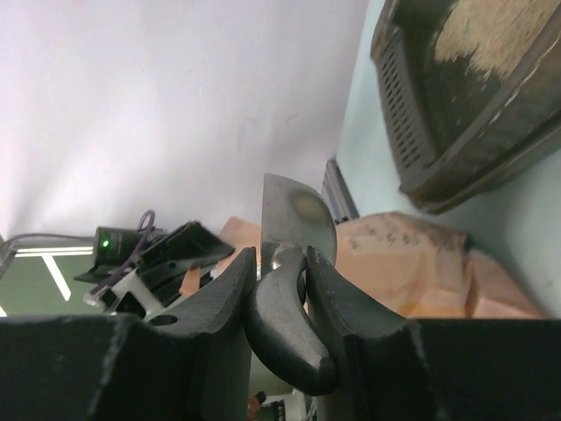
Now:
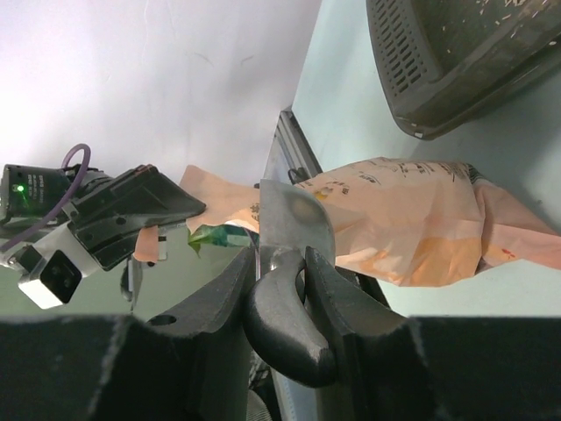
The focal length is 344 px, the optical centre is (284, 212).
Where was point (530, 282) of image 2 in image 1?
hidden
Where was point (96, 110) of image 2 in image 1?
[164, 174]
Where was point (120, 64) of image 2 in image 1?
[182, 134]
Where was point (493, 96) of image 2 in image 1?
[481, 183]
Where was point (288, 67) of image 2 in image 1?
[331, 121]
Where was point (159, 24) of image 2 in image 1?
[212, 98]
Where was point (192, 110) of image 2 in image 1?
[245, 167]
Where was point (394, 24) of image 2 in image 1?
[398, 103]
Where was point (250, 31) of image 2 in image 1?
[291, 94]
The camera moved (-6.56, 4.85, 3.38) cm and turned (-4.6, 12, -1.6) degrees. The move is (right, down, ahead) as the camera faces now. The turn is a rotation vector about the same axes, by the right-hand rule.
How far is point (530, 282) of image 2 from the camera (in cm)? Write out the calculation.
Same point in image 1: hidden, so can't triangulate
Depth by eye ≈ 30.1 cm
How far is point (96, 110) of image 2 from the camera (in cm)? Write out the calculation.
Same point in image 1: (164, 174)
Lens distortion: small
Without the rotation = (164, 174) rotated by (4.6, -12, 1.6) degrees = (75, 135)
Shift in y = 135 - 110 = 25 px
Pixels from centre = 135 - 212 = -77 px
Depth = (focal length × move down - pixels from centre × move ahead) / shift = (344 × 4.85 - (-77) × 3.38) / 25 = (1668.4 - (-260.26)) / 25 = 1928.66 / 25 = 77.1 cm
